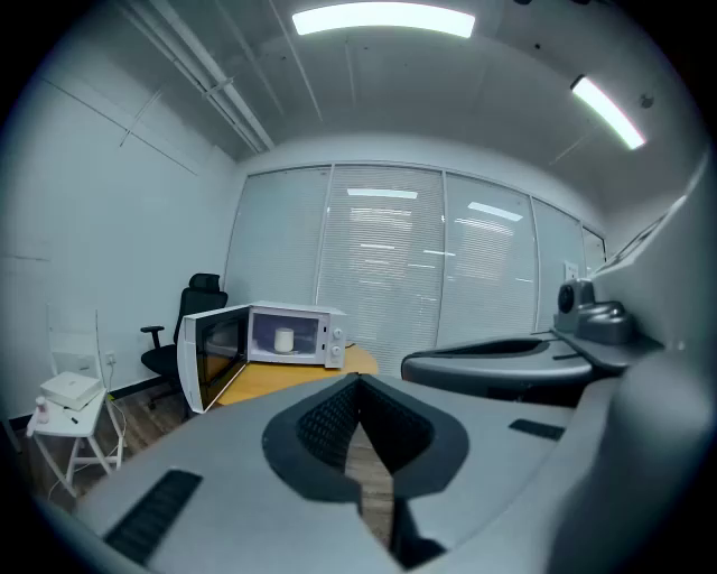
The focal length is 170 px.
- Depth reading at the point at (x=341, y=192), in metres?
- Approx. 1.56 m.
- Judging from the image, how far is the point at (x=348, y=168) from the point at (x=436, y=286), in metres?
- Approx. 1.48 m.
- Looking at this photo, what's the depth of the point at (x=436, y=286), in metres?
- Approx. 1.40 m.
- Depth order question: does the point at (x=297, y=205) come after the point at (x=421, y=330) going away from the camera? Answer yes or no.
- Yes.
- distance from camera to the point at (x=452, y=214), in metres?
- Approx. 1.41 m.
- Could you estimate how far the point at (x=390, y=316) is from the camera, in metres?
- Approx. 1.44 m.
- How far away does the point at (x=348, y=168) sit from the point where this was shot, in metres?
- Approx. 1.56 m.
